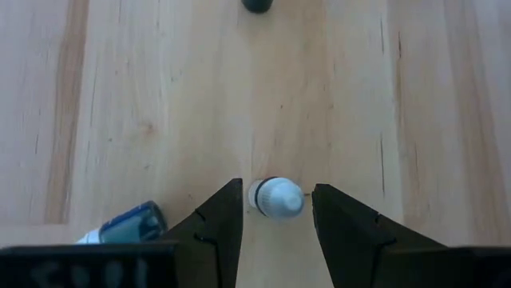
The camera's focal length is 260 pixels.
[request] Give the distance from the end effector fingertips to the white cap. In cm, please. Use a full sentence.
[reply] Distance from the claw tips to the white cap is estimated at 0.7 centimeters.
